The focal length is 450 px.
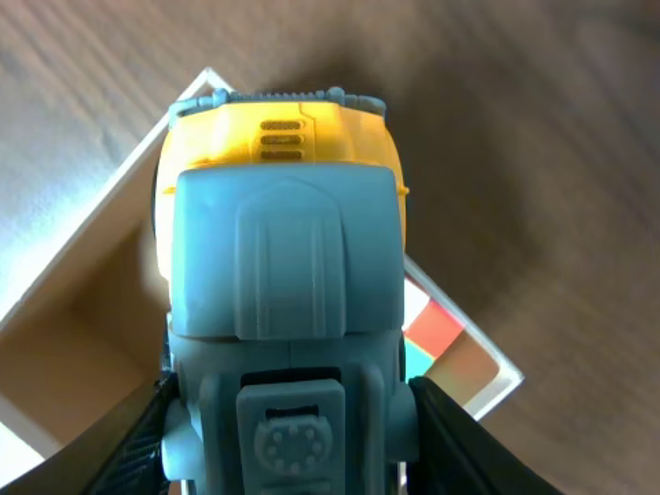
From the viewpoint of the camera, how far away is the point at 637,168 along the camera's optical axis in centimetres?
28.9

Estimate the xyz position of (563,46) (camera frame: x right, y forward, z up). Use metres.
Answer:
(0.136, 0.273, 0.119)

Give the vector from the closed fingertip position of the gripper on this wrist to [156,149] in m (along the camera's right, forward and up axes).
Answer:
(-0.065, 0.088, 0.076)

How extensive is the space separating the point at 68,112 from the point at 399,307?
0.901 feet

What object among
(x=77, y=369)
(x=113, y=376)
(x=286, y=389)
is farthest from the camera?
(x=113, y=376)

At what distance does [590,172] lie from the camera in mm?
288

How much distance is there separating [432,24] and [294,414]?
0.848ft

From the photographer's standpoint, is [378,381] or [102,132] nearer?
[378,381]

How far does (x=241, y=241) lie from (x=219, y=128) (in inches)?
1.26

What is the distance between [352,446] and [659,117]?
302mm

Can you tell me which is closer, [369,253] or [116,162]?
[369,253]

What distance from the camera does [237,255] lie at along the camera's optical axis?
0.074m

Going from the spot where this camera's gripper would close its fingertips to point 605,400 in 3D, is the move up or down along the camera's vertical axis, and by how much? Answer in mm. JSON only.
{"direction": "down", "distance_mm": 70}

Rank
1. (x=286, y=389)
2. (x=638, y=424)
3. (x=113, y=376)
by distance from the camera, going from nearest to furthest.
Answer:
(x=286, y=389) < (x=113, y=376) < (x=638, y=424)

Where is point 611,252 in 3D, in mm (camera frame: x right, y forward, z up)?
(178, 299, -3)

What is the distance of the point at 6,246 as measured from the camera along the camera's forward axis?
0.281m

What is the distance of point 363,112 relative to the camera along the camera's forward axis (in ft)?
0.336

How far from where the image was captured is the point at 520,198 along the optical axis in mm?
290

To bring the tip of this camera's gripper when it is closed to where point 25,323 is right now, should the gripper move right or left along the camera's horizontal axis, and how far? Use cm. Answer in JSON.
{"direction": "left", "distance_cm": 15.5}

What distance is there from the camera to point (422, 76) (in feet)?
0.897

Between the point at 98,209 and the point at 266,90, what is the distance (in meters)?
0.134

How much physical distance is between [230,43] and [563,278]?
0.257 meters

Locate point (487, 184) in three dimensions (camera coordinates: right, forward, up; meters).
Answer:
(0.097, 0.287, 0.039)

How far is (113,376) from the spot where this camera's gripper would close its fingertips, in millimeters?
231

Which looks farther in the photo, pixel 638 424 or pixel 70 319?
pixel 638 424

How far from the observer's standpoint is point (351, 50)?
0.880 ft

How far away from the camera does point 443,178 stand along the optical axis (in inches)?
11.23
